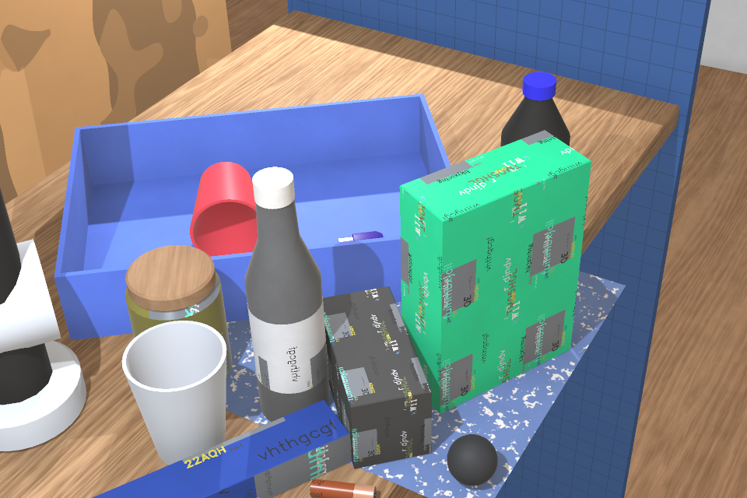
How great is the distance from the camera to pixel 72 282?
959mm

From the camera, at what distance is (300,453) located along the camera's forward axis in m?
0.837

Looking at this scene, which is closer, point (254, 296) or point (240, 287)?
point (254, 296)

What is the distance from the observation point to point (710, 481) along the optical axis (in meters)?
2.035

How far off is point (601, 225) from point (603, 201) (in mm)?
26

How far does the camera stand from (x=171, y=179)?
3.949ft

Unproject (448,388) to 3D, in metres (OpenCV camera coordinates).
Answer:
(0.063, 0.116, 0.899)

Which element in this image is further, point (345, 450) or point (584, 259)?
point (584, 259)

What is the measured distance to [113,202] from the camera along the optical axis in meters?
1.170

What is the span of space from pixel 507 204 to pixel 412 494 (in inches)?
51.53

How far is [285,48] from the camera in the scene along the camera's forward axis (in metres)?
1.455

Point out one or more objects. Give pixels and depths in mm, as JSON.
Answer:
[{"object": "cup", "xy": [225, 218], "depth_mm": 1121}, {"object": "box", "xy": [377, 378], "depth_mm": 847}]

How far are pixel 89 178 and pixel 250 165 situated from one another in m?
0.177

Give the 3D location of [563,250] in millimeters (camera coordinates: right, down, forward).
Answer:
(157, 2, 888)

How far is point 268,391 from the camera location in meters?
0.887

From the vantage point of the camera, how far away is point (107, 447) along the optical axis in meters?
0.893

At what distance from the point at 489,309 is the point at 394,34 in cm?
69.8

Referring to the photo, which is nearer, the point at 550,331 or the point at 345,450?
the point at 345,450
